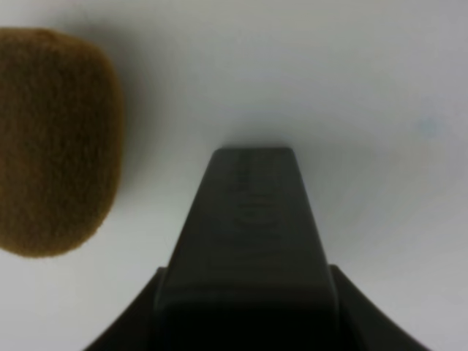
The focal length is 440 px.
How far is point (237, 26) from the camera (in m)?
0.172
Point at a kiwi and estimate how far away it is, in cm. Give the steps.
Pixel: (51, 139)
Opposite edges: (62, 34), (62, 254)
Span in pixels = 254 - 34 = 220 px
Real span ≈ 7.1 cm
Depth = focal length × real span / span in pixels = 440 × 7.1 / 220 = 14.2 cm
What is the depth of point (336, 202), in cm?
19.3
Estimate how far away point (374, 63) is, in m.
0.177
